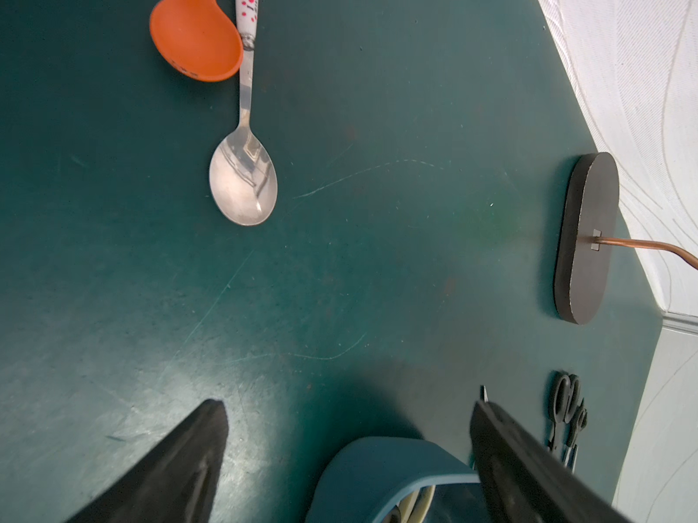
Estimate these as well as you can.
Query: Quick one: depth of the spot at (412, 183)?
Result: 24.0 cm
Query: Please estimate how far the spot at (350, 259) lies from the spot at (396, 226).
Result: 4.9 cm
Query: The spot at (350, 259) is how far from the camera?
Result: 21.6 cm
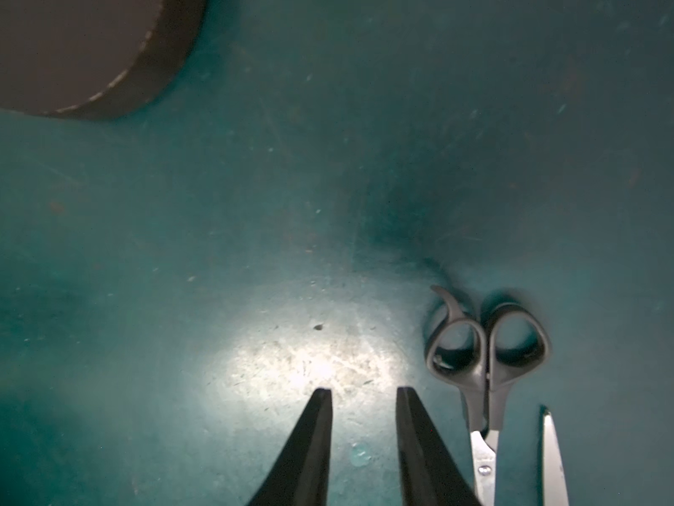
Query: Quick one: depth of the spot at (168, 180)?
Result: 13.2 cm
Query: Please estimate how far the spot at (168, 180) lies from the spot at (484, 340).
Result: 15.7 cm
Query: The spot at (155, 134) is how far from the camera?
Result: 12.8 cm
